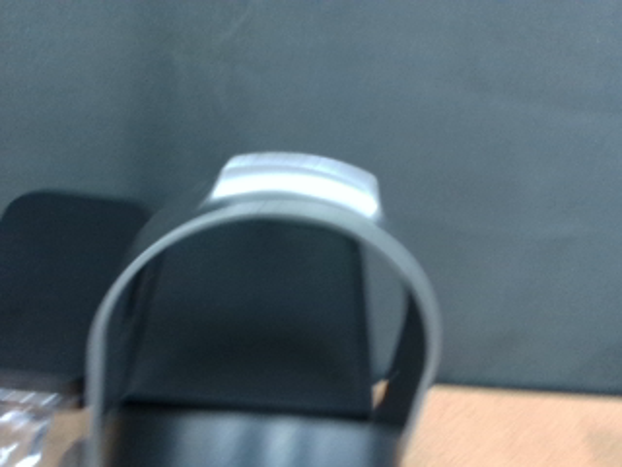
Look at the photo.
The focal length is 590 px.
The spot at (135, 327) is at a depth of 28 centimetres.
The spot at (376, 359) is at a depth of 67 centimetres.
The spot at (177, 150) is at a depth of 48 centimetres.
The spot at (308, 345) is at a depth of 29 centimetres.
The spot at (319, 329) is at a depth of 30 centimetres.
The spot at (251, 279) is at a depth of 32 centimetres.
